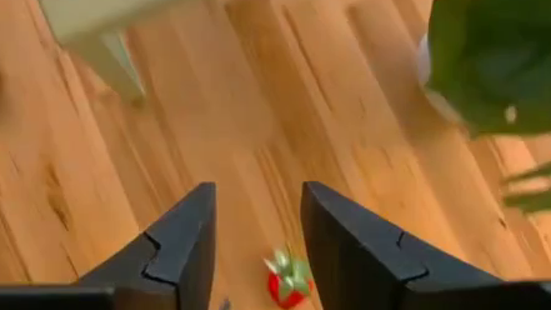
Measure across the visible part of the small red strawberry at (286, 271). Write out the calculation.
True size ≈ 4.2 cm
Endpoints: (281, 249), (295, 306)
Apparent size = √((295 − 281)² + (306 − 249)²) = 59 px
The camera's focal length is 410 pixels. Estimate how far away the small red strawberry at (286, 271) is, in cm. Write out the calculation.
Distance from the camera = focal length × true size ÷ apparent size = 410 × 4.2 ÷ 59 = 29.2 cm
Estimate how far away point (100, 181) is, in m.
0.314
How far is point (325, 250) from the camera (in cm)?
8.7
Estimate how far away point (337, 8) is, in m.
0.336
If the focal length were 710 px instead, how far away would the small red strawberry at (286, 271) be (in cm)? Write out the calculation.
Distance from the camera = focal length × true size ÷ apparent size = 710 × 4.2 ÷ 59 = 50.5 cm
